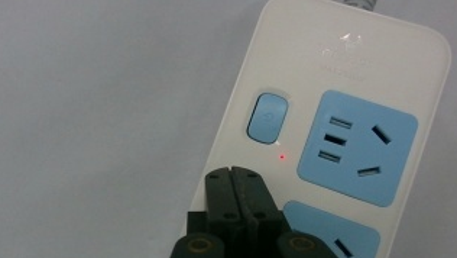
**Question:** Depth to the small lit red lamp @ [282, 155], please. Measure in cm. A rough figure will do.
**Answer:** 11 centimetres

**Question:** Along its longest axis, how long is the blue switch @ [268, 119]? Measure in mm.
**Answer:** 18 millimetres

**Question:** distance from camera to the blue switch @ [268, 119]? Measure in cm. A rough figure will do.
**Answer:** 11 centimetres

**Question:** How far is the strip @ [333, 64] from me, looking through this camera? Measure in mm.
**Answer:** 114 millimetres

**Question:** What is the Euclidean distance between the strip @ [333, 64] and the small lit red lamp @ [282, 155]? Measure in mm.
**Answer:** 38 millimetres

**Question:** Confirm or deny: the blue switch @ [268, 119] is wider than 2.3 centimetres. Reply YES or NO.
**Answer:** NO

